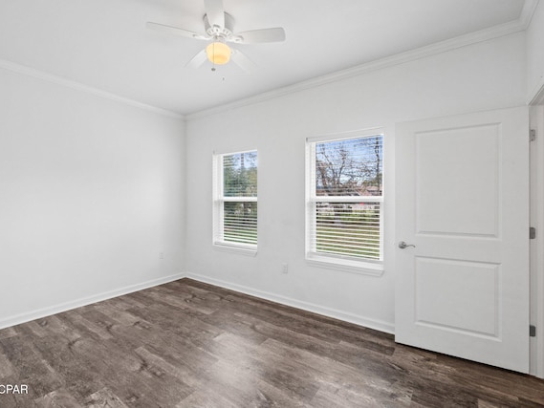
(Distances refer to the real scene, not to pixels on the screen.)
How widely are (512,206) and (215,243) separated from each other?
11.5ft

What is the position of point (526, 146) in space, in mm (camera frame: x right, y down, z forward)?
(1916, -433, 2315)

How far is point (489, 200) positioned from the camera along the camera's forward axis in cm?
243

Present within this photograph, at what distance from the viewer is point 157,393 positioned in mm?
2057

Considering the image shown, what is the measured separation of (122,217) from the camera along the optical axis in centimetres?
403

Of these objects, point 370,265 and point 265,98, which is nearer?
point 370,265

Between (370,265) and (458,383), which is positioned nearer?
(458,383)

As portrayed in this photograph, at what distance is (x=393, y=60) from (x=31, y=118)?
3.80 meters

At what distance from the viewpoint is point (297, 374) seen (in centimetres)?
229

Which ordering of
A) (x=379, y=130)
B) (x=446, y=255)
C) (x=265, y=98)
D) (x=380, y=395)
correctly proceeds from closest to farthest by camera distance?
(x=380, y=395) < (x=446, y=255) < (x=379, y=130) < (x=265, y=98)

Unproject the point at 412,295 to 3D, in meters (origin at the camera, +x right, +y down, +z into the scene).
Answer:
(1.25, 0.82, 2.72)

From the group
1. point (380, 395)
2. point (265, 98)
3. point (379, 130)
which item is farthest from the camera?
point (265, 98)

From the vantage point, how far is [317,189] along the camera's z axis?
11.7ft

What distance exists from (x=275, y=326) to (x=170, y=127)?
3.33 meters

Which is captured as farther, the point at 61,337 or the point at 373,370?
the point at 61,337

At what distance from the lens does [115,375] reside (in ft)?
7.36

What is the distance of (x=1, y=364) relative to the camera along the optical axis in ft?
7.67

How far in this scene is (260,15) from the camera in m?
2.30

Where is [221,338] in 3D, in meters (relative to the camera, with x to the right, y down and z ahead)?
(-0.48, 1.27, 2.83)

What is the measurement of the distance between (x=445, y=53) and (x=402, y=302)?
88.7 inches

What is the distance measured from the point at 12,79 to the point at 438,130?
4.16 m

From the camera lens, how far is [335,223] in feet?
11.3

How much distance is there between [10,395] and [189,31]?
2.87 m
